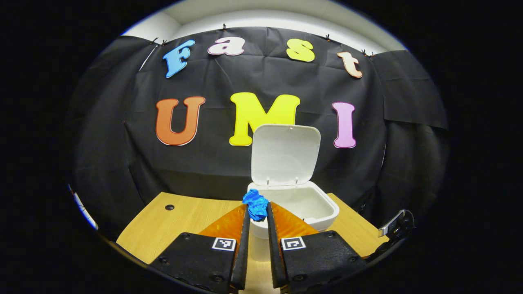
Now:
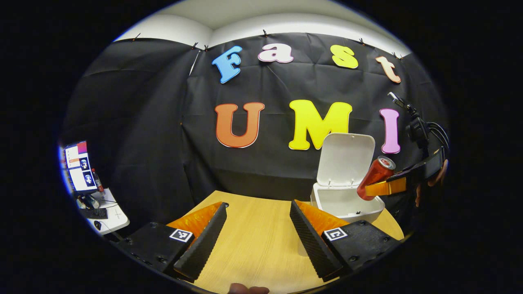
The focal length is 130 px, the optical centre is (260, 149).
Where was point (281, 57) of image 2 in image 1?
[231, 50]
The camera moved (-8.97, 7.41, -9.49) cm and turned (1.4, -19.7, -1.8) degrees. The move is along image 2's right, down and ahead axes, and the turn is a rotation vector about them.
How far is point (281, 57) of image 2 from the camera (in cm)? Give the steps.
In image 1: (231, 50)
Lens distortion: too large to triangulate
Estimated depth ≈ 52.1 cm
